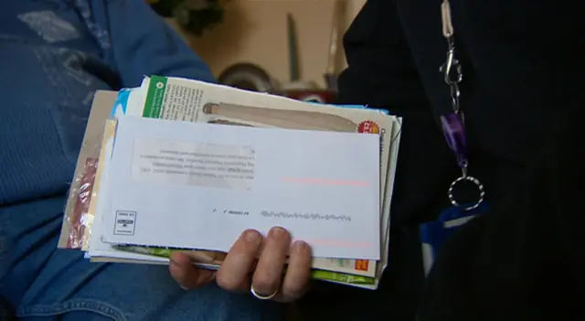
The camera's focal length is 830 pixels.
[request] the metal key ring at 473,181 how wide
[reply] 3.2 cm
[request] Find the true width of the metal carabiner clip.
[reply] 1.8 cm
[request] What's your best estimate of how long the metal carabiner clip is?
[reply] 3.8 cm
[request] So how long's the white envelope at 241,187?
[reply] 23.5 cm
